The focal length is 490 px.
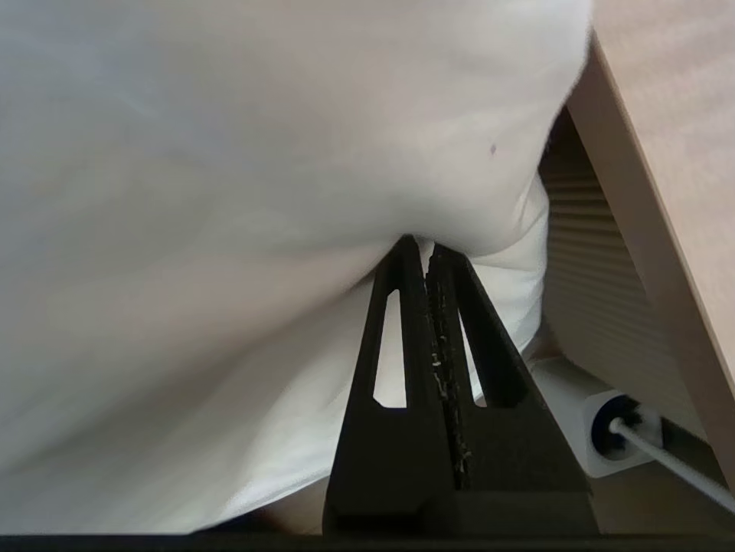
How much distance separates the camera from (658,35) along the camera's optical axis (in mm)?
112

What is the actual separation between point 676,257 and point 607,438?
54.6 cm

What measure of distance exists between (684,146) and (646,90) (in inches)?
0.64

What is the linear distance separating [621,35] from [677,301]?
0.068 m

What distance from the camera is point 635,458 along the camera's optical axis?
57.3cm

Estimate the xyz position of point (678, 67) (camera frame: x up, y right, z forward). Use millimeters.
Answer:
(49, 73, 113)

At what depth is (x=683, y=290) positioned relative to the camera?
0.123 meters

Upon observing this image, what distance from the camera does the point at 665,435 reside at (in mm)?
559

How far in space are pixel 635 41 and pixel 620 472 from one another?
619 mm

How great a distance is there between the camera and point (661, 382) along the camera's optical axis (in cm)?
41.5

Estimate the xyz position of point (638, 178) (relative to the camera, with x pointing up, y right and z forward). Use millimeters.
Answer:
(24, 67, 119)

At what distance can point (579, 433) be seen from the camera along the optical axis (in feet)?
1.889

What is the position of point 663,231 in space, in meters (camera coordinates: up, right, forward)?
(0.011, 0.074, 0.120)

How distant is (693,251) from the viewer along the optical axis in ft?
0.392

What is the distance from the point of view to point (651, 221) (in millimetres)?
122

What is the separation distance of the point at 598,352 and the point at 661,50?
435 millimetres

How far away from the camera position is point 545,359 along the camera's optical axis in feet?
2.075

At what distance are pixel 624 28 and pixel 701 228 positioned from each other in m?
0.051
